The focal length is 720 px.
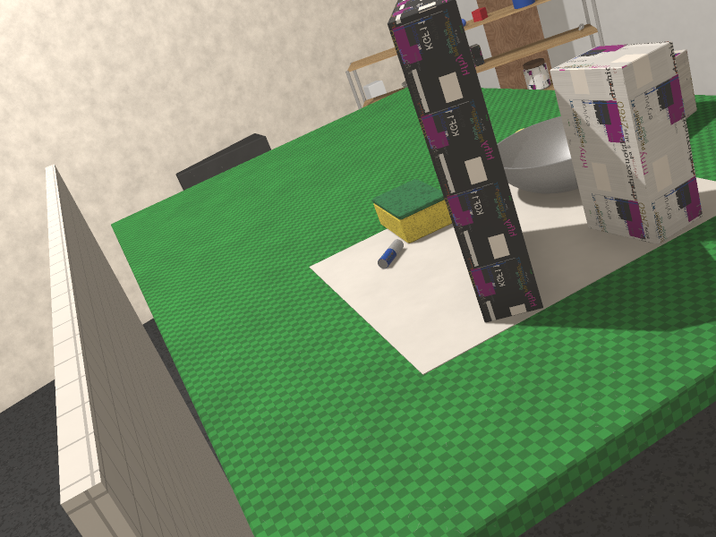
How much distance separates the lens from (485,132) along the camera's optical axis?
1.941 feet

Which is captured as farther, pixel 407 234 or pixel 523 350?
pixel 407 234

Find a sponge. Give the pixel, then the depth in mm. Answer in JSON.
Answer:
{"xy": [413, 210], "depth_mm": 889}

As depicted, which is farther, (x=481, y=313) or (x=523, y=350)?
(x=481, y=313)

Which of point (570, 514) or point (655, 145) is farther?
point (570, 514)

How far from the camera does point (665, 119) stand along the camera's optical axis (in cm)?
65.4

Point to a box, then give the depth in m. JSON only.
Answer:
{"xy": [629, 140], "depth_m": 0.652}

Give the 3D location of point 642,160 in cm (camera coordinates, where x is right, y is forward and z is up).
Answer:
(25.9, 65.3, 9.8)

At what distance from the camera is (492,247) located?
63.6 cm

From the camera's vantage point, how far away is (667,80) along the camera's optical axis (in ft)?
2.116

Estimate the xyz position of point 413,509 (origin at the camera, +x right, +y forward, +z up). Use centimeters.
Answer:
(3.8, 49.0, -16.5)

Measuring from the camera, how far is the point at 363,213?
106.9 cm

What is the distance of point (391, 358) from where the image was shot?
67.5 centimetres

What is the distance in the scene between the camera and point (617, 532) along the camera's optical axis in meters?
1.392

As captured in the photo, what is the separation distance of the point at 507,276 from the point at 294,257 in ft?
1.390

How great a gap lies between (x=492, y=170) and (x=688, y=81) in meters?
0.495

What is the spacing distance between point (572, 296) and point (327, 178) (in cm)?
72.5

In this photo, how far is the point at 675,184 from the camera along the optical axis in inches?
26.71

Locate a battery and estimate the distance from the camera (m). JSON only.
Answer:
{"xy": [390, 253], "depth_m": 0.865}

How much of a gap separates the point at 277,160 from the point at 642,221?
1.019 meters
